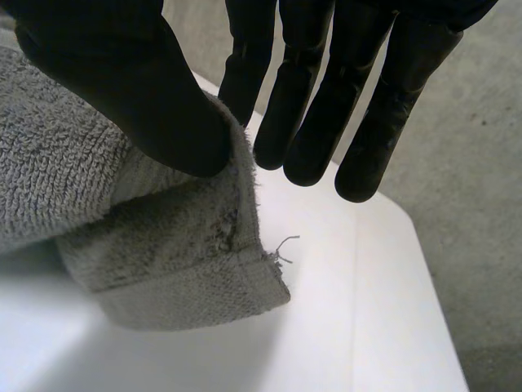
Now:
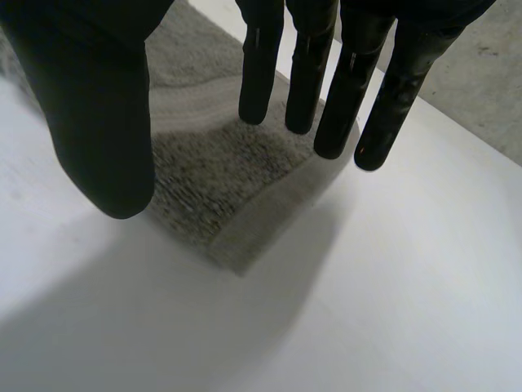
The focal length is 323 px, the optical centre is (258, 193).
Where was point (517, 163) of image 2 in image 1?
[380, 192]
